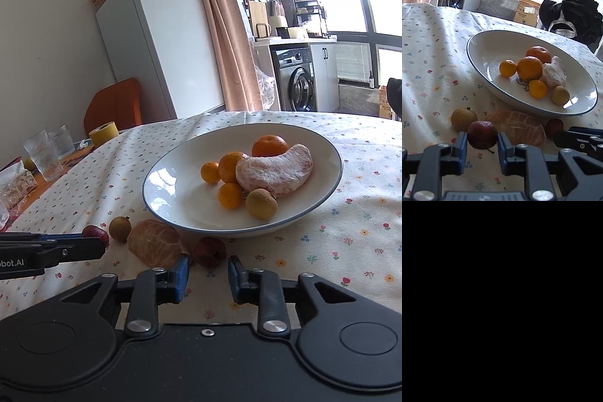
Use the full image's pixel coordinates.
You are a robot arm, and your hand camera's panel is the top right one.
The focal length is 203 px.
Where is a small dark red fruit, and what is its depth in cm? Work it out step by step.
Location: (483, 133)
Opposite edges: (481, 149), (483, 120)
Size in pixels = sqrt((483 - 481)**2 + (149 - 120)**2) = 29 px
Physical size ~ 2.1 cm
Distance = focal length * physical size / size in pixels = 203 * 2.1 / 29 = 14.7 cm
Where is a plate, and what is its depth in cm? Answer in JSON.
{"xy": [529, 110], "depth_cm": 21.5}
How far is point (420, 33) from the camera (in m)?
0.35
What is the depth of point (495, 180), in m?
0.17
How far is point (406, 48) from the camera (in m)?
0.30
